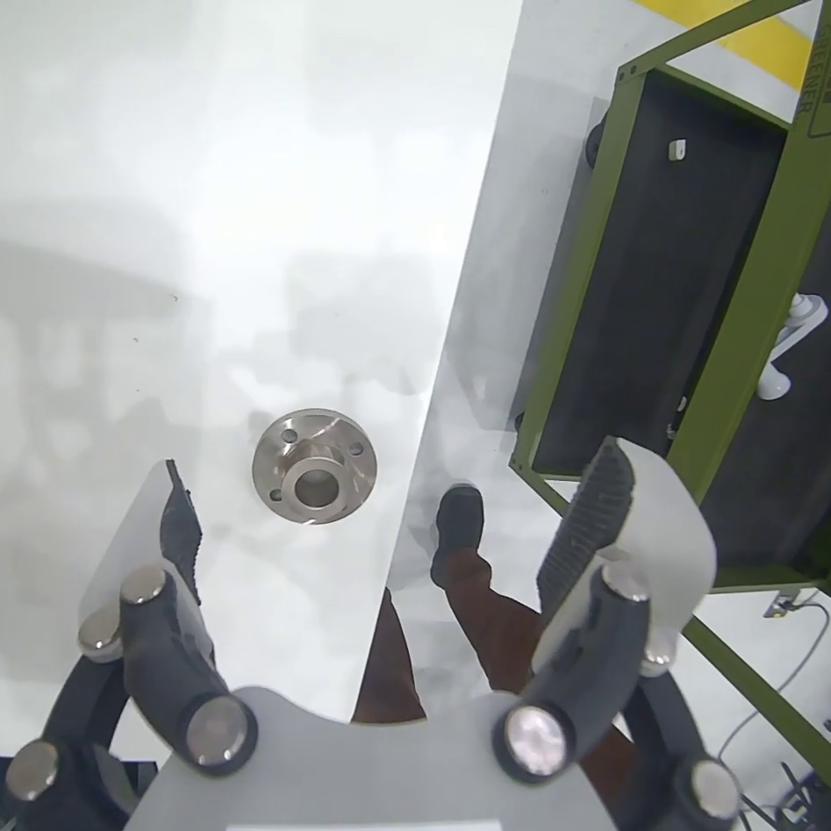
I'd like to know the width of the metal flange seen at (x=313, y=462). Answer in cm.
5.4 cm
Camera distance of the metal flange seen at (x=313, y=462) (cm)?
17.4 cm
